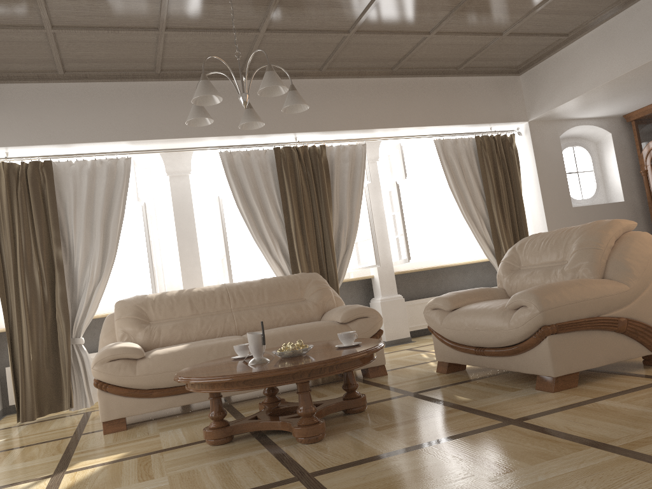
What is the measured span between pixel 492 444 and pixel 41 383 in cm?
395

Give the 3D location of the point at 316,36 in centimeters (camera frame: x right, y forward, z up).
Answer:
(-8, 491, 181)

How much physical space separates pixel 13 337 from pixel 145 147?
6.65 feet

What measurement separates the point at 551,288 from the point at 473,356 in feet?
2.64

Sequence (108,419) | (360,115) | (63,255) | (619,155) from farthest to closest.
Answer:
(619,155) > (360,115) > (63,255) > (108,419)

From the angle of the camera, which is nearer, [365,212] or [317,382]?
[317,382]

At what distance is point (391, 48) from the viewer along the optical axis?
539cm

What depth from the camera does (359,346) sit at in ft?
9.86

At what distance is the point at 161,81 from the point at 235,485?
13.3 ft

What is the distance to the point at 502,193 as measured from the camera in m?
6.47

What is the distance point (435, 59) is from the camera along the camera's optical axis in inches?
230

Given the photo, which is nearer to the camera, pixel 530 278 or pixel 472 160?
pixel 530 278

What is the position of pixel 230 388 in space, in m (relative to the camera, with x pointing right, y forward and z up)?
(-0.45, 2.67, -0.68)

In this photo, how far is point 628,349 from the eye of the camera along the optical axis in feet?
10.4

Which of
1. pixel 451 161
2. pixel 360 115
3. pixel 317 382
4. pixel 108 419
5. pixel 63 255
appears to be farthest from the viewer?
pixel 451 161

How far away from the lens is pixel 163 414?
4.09m

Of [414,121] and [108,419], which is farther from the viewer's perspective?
[414,121]

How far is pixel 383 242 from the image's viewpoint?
6373 mm

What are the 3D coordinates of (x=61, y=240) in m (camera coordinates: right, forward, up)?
(-2.34, 5.00, 0.03)

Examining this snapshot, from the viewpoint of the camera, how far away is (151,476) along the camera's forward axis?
8.38ft

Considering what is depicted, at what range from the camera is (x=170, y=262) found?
19.5 feet

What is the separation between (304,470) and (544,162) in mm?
5353

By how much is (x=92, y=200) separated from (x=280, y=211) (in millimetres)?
1749
